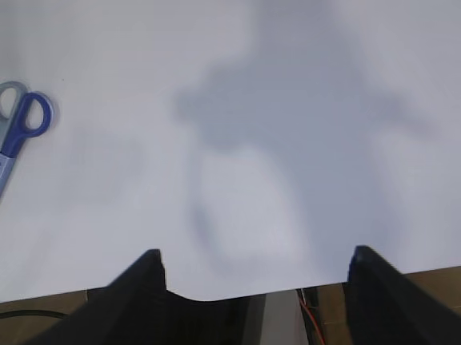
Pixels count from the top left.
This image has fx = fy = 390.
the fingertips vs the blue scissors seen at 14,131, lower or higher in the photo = lower
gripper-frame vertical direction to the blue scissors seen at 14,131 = down
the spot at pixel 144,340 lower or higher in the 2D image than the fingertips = lower
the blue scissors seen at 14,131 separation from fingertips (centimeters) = 27
